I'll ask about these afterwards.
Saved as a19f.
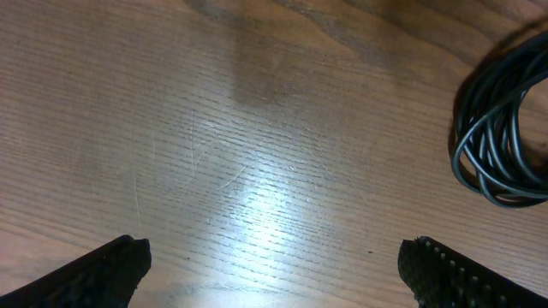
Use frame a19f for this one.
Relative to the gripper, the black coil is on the right.
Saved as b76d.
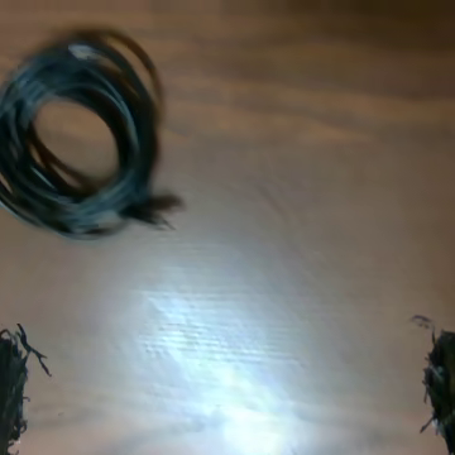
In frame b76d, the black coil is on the left.
